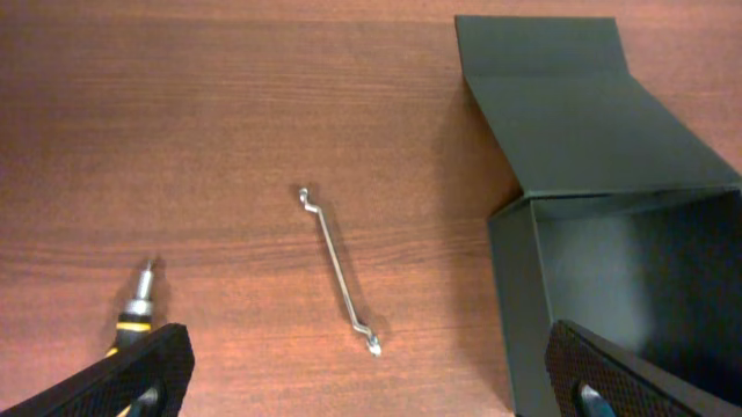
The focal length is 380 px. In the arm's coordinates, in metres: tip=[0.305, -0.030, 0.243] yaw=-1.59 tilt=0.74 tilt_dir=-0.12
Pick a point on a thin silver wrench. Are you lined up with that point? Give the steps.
Thin silver wrench: pixel (372, 341)
Spot straight below the gripper: (345, 323)
Offset right in the picture ≈ 0.023 m
Offset up in the picture ≈ -0.015 m
Picture right, in the arm's axes = (cos(yaw), sin(yaw)) = (cos(-1.59), sin(-1.59)) = (-0.019, -1.000)
Picture up, in the arm's axes = (-sin(yaw), cos(yaw)) = (1.000, -0.019)
Move = offset right × picture right + offset up × picture up = 0.023 × (-0.019, -1.000) + (-0.015) × (1.000, -0.019) = (-0.015, -0.023) m
Target = tip + move = (0.305, -0.030) + (-0.015, -0.023) = (0.290, -0.053) m
Length of the move = √((-0.015)² + (-0.023)²) = 0.027 m
Lined up (within 0.02 m)? 0.027 ≥ 0.02, so no
